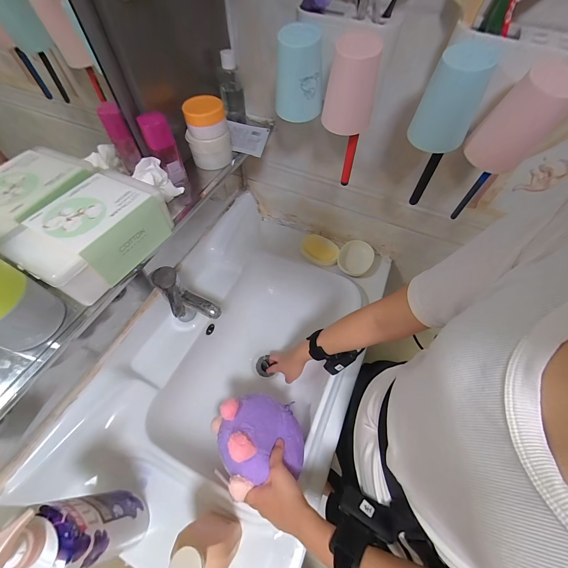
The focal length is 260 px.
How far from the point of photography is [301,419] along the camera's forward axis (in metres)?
0.566

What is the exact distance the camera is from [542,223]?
0.206m

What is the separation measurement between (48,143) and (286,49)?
1.332m

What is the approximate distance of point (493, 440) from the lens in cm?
18.4

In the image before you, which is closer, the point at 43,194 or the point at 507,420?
the point at 507,420

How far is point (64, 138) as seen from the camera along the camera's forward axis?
1088 mm

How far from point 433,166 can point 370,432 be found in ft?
1.418

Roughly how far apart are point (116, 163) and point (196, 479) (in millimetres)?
562

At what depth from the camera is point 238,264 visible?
2.422 ft

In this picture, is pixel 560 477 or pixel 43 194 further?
pixel 43 194

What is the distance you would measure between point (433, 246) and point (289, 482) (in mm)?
610

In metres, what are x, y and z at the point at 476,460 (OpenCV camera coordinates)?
(0.141, 0.129, 0.192)

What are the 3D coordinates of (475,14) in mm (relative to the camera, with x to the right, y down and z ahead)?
(244, -345, 335)

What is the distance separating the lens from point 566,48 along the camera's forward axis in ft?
1.044

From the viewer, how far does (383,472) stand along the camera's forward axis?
1.146ft

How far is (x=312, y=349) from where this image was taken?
51.2 cm

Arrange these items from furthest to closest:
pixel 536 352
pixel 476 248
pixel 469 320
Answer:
1. pixel 476 248
2. pixel 469 320
3. pixel 536 352

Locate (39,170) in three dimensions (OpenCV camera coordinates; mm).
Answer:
(-352, -163, 376)

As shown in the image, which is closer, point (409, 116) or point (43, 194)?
point (43, 194)

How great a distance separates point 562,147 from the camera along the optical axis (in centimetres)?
42.6

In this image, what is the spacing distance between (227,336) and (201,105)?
1.724 feet

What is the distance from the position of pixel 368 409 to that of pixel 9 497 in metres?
0.566

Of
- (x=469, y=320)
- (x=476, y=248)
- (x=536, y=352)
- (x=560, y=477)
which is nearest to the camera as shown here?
(x=560, y=477)
